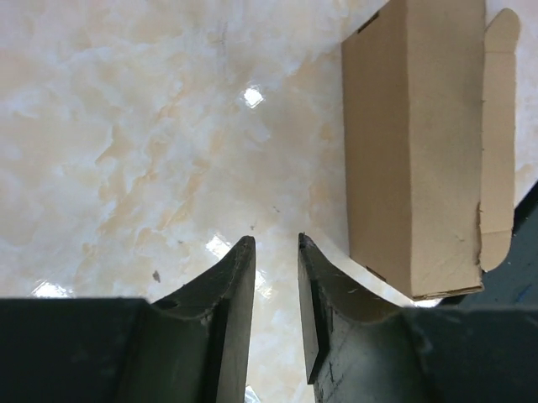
**How far must the end effector move forward until its tips are level with the box at pixel (414,60)?
1. 59 mm
2. 23 mm
3. 37 mm
4. 94 mm**
4.

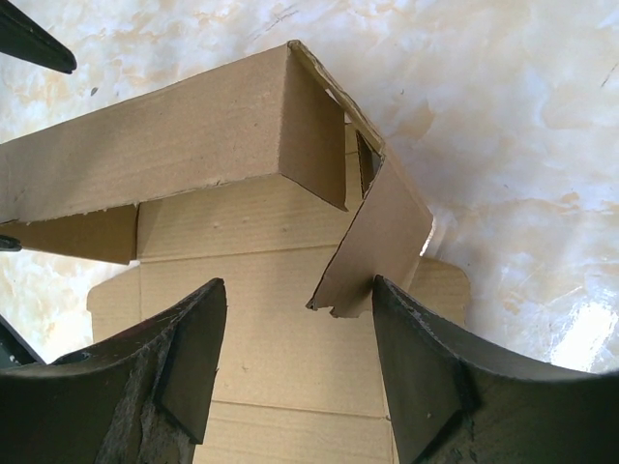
**How far must the end effector move forward until its tips are level with the box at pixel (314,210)?
1. 325 mm
2. 32 mm
3. 150 mm
4. 69 mm**
4.

